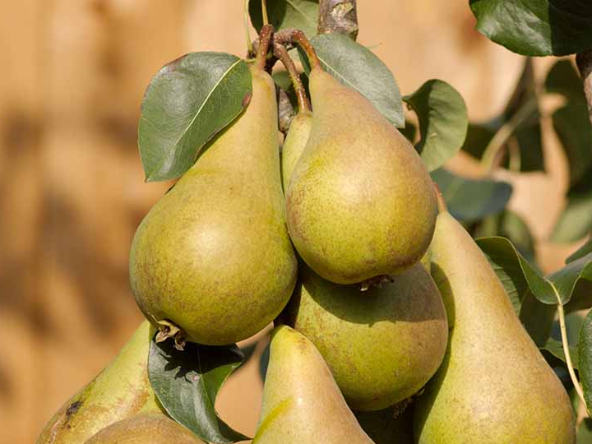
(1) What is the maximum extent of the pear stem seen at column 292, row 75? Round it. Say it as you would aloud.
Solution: Three centimetres.
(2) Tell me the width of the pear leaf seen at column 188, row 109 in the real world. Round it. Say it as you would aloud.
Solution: Three centimetres.
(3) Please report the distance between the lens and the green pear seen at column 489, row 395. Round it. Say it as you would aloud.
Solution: Sixty centimetres.
